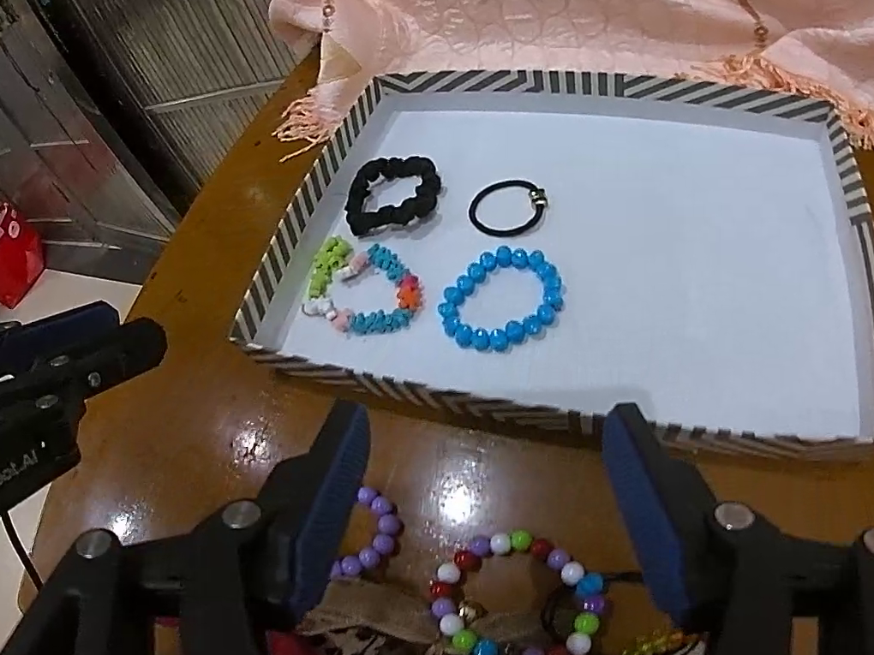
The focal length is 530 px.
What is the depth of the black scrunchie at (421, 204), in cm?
33.5
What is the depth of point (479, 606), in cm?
19.1
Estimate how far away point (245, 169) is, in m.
0.406
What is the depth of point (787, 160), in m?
0.294
